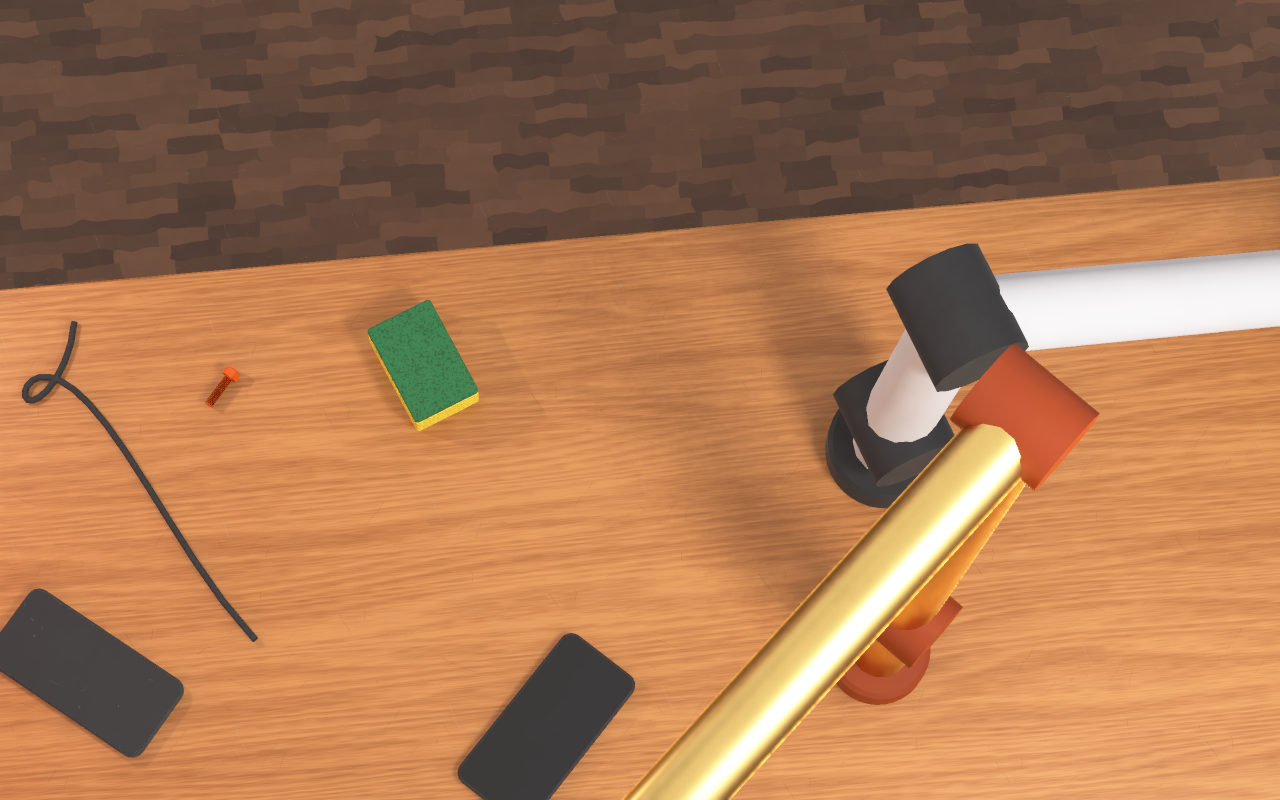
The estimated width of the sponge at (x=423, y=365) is 0.06m.
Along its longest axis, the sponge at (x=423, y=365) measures 0.10m.
